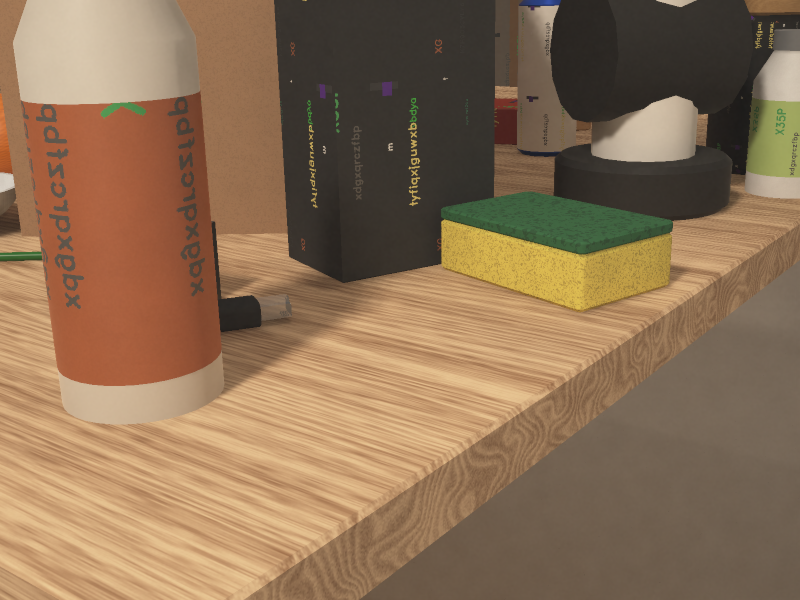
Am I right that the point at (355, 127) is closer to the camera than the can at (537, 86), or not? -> yes
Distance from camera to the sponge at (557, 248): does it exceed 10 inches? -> yes
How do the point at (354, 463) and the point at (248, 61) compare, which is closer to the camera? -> the point at (354, 463)
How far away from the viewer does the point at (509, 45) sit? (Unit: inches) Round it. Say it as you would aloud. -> one hundred thirty-eight inches
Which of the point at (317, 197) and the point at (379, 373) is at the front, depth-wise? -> the point at (379, 373)
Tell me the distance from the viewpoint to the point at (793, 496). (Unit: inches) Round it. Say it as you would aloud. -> sixty-eight inches
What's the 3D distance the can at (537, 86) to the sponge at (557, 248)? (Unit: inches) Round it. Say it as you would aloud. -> seventeen inches
